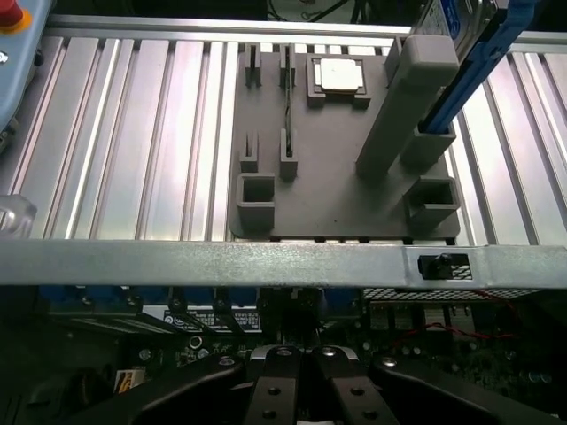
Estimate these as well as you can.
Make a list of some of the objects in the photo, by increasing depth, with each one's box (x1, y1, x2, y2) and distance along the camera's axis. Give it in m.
- blue plastic tool: [423, 0, 539, 134]; 0.242 m
- green circuit board: [121, 315, 563, 414]; 0.257 m
- silver square chip: [315, 58, 364, 92]; 0.369 m

